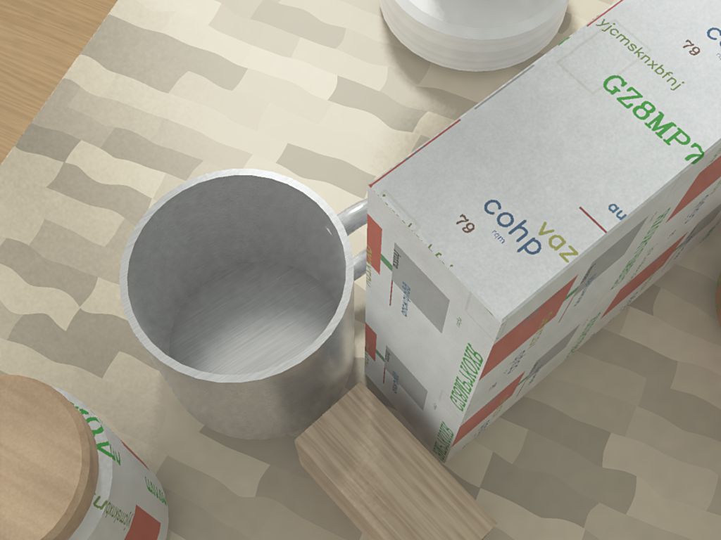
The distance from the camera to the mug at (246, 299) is 44.2 cm.
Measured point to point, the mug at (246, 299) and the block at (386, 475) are 12.2 cm apart.
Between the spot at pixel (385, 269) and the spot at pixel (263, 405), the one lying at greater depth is the spot at pixel (263, 405).
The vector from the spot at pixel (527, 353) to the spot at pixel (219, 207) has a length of 14.8 cm.
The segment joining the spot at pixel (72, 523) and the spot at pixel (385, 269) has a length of 12.8 cm.
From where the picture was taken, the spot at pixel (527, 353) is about 32.7 cm away.
